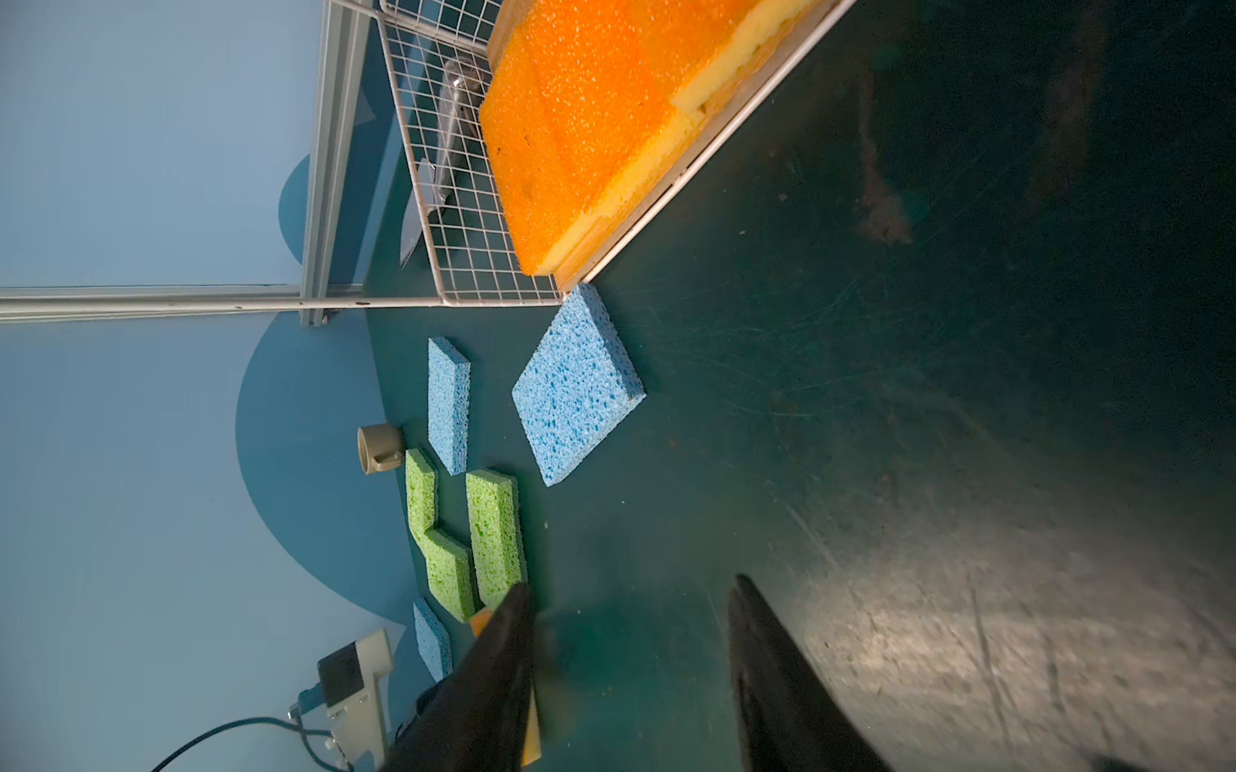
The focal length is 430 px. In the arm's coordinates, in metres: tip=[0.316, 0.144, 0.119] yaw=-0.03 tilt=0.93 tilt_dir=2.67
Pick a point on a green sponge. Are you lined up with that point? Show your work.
Green sponge: at (491, 489)
Going straight down, the gripper lands at: (838, 471)
Error right in the image ≈ -0.271 m
Error up in the image ≈ -0.088 m
Image right, in the arm's axes = (cos(yaw), sin(yaw)) = (cos(-0.03), sin(-0.03)) = (1.000, -0.030)
Image up, in the arm's axes = (-sin(yaw), cos(yaw)) = (0.030, 1.000)
Move = error right * image right + error up * image up = -0.271 * (1.000, -0.030) + (-0.088) * (0.030, 1.000) = (-0.274, -0.080) m
Target = tip + move = (0.316, 0.144) + (-0.274, -0.080) = (0.042, 0.064) m
Length of the move = sqrt((-0.274)^2 + (-0.080)^2) = 0.285 m
Lined up (within 0.02 m)? 0.285 >= 0.02, so no
